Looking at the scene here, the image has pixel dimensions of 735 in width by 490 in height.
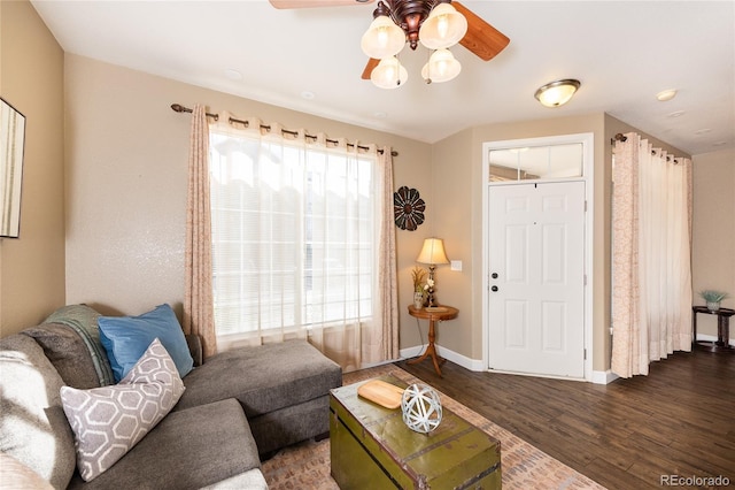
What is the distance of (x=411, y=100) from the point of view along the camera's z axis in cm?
269

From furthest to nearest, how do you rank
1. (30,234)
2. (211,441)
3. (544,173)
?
(544,173)
(30,234)
(211,441)

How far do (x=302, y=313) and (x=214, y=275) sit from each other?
85 cm

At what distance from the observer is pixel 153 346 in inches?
66.2

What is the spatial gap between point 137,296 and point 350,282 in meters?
1.78

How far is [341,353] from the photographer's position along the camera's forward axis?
3.03 meters

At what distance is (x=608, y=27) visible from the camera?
5.80 ft

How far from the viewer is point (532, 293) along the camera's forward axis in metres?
3.08

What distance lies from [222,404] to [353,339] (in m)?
1.62

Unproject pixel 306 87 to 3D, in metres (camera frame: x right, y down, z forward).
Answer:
(-0.52, -1.33, 2.50)

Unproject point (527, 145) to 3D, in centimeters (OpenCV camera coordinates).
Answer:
(168, -104, 310)

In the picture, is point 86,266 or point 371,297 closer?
point 86,266

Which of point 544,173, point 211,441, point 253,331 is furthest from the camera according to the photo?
point 544,173

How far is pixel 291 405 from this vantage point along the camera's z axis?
6.36 feet

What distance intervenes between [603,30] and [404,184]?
6.86 ft

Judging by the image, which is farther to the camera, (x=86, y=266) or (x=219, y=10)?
(x=86, y=266)

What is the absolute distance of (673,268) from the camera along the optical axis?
369 centimetres

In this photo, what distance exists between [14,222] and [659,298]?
18.3 feet

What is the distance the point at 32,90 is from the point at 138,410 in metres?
1.83

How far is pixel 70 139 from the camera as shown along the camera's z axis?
2.04 meters

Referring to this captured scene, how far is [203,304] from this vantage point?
2342 millimetres

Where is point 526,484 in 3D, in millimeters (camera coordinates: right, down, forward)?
(899, 1353, 1667)
